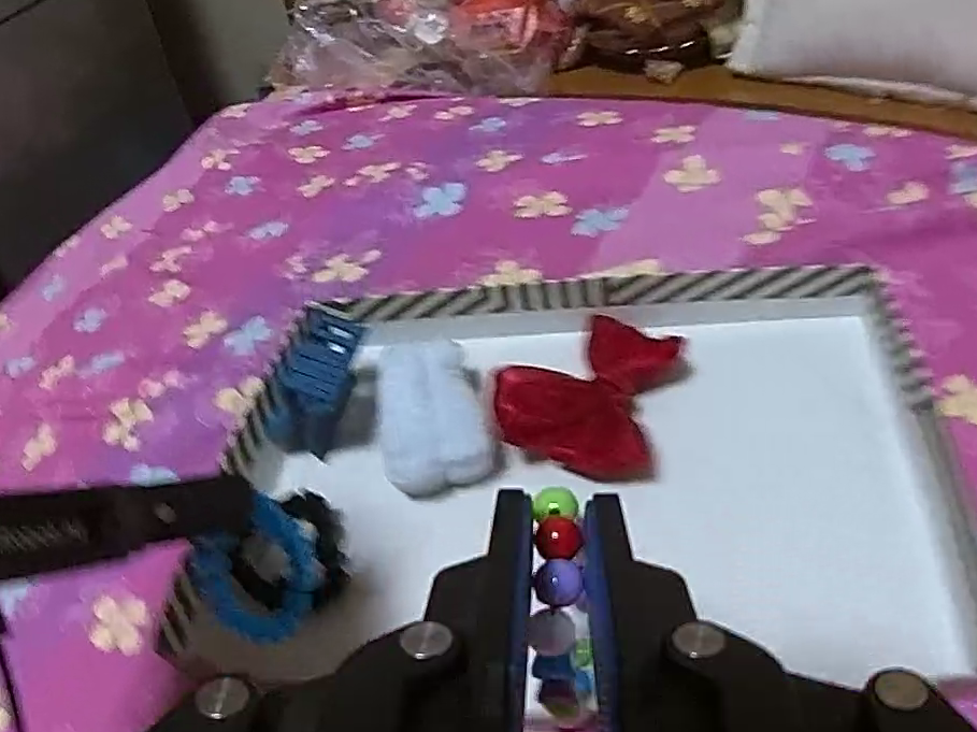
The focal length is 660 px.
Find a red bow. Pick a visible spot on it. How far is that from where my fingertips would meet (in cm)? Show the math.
Where the fingertips would meet: at (551, 523), depth ~ 12.9 cm
Red bow: at (578, 424), depth ~ 29.7 cm
Ahead = object depth - fingertip depth = 29.7 - 12.9 = 16.8 cm
Right of the fingertips ~ 1.4 cm
Down from the fingertips ~ 0.1 cm
Straight-line distance = sqrt(ahead**2 + right**2 + down**2) = sqrt(16.8**2 + 1.4**2 + 0.1**2) = 16.9 cm
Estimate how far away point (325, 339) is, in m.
0.325
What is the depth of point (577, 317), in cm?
36.3
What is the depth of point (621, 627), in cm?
8.4
